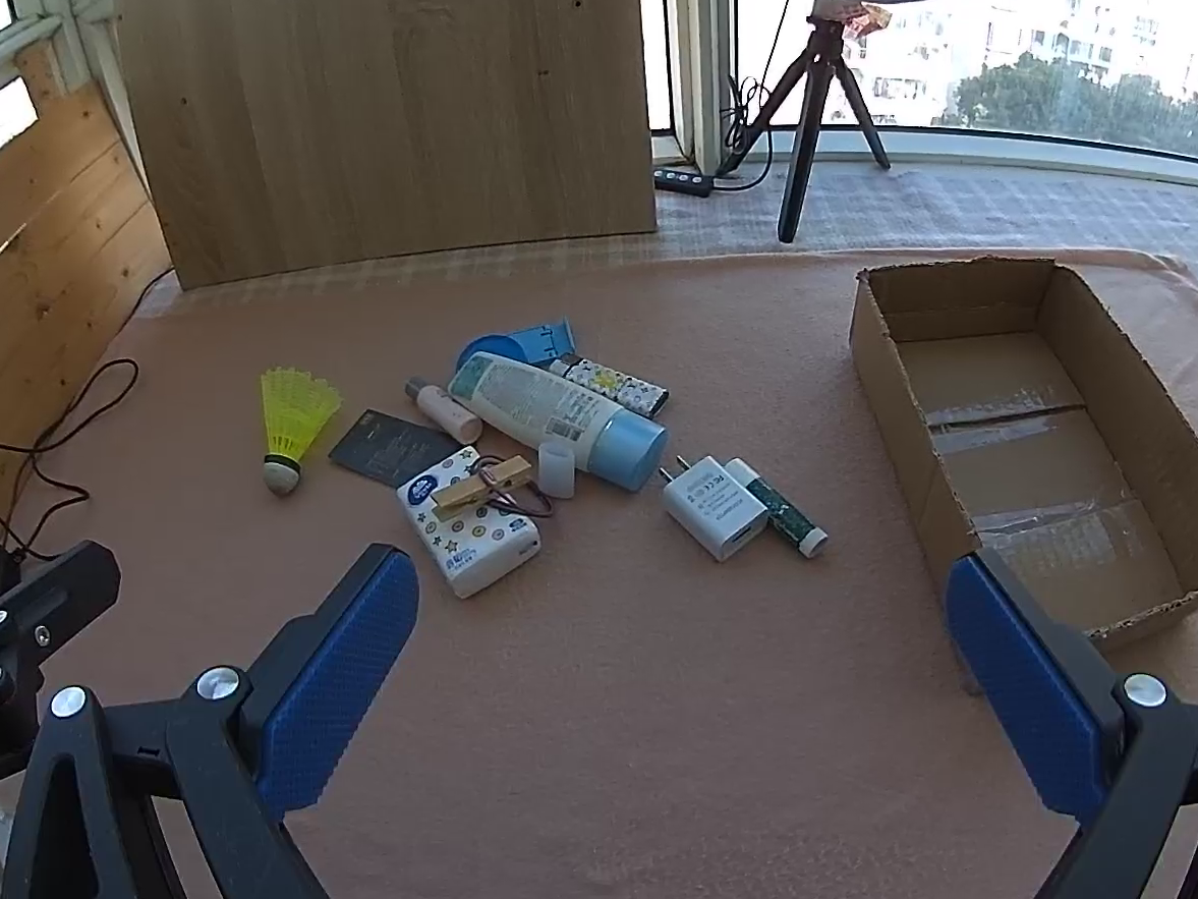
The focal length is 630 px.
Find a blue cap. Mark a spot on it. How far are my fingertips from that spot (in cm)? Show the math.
Where the fingertips would meet: at (684, 543), depth ≈ 12.9 cm
Blue cap: at (627, 451), depth ≈ 34.8 cm
Forward = object depth - fingertip depth = 34.8 - 12.9 = 21.9 cm
Right of the fingertips ≈ -3.0 cm
Down from the fingertips ≈ 0.9 cm
Distance = √(forward² + right² + down²) = √(21.9² + (-3.0)² + 0.9²) = 22.1 cm
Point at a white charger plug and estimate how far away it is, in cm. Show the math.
Location: (706, 501)
Opposite edges: (680, 474), (748, 540)
Size in the image = √((748 - 680)² + (540 - 474)²) = 95 px
Real size ≈ 5.1 cm
Depth = focal length · real size / size in the image = 630 · 5.1 / 95 = 33.8 cm
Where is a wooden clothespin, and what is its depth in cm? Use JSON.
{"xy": [480, 488], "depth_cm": 31.3}
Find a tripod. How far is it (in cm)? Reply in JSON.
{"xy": [819, 60], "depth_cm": 49.1}
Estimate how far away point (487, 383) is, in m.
0.381
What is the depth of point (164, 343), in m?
0.490
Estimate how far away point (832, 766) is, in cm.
24.0
